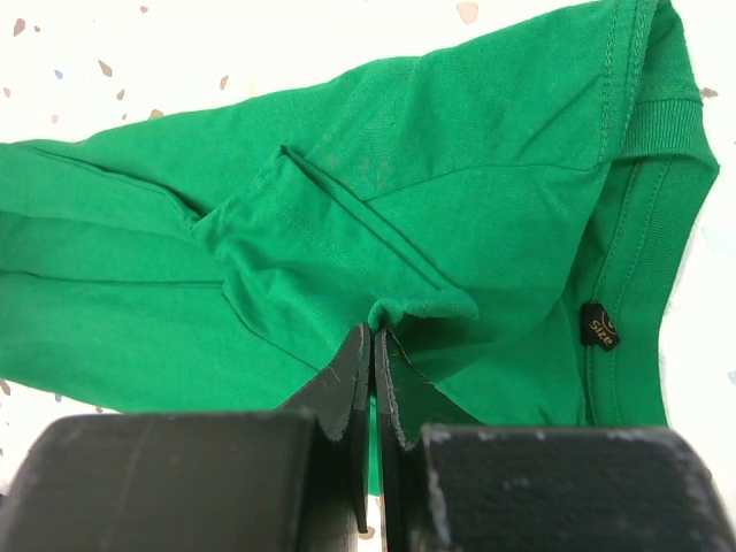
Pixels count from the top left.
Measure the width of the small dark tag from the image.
1.2cm
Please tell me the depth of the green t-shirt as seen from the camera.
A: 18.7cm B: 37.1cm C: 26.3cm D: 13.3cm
A
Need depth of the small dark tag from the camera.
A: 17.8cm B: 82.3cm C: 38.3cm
A
